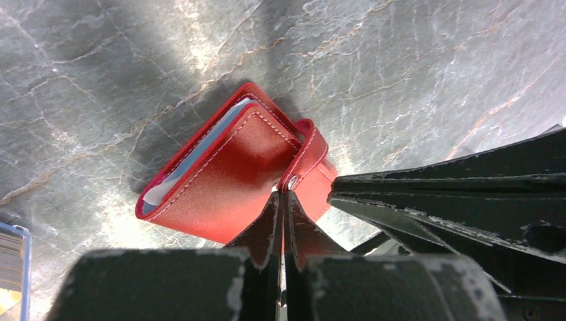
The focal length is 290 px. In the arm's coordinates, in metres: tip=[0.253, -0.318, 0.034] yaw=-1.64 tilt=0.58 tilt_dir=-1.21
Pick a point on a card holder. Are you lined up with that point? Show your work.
Card holder: pixel (254, 153)
Spot straight below the gripper: (260, 169)
Gap right in the image ≈ -0.011 m
Gap up in the image ≈ 0.027 m
Image right, in the arm's axes = (cos(yaw), sin(yaw)) = (cos(-1.64), sin(-1.64)) = (-0.069, -0.998)
Image up, in the arm's axes = (-sin(yaw), cos(yaw)) = (0.998, -0.069)
Move = gap right × image right + gap up × image up = -0.011 × (-0.069, -0.998) + 0.027 × (0.998, -0.069) = (0.028, 0.009) m
Goal = tip + move = (0.253, -0.318) + (0.028, 0.009) = (0.281, -0.309) m
Distance to move = √(0.028² + 0.009²) = 0.029 m
Lined up (within 0.02 m)? 0.029 ≥ 0.02, so no
